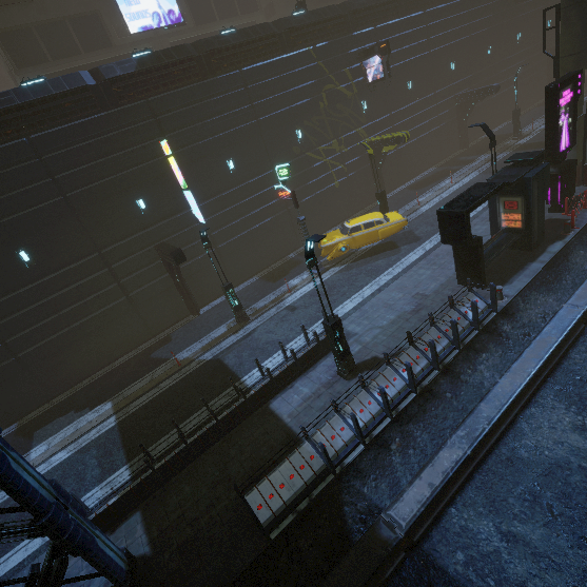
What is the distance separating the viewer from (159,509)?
33.8 feet

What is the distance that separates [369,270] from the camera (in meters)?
18.8

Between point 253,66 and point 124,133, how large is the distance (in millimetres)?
8878

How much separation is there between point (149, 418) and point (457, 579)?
11.6 meters

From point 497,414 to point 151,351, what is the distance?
16583 mm

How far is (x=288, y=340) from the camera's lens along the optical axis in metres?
15.6

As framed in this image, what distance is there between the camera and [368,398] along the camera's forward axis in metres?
10.7

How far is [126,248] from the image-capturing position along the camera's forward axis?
1827 centimetres

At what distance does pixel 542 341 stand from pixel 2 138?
925 inches

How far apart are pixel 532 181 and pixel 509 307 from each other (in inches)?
209

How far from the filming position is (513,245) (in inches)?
628

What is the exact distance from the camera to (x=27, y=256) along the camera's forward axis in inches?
627

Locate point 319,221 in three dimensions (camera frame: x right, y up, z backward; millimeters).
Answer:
(1987, 5512, -25838)

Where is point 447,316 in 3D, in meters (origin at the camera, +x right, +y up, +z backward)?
(5.56, -0.83, -12.54)

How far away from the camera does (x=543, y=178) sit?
14.5 m

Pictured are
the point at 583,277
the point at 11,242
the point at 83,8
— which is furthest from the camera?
the point at 83,8

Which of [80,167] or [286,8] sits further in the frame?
[286,8]

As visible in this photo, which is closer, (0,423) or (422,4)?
(0,423)

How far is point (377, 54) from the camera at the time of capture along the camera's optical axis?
894 inches

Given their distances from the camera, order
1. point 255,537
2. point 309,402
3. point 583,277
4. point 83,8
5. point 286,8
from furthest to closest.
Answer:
point 286,8 → point 83,8 → point 583,277 → point 309,402 → point 255,537

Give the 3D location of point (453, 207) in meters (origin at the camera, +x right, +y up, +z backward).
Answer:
(6.00, 3.26, -12.89)

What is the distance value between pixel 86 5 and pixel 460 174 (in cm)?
3314

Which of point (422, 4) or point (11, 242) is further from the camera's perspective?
point (422, 4)
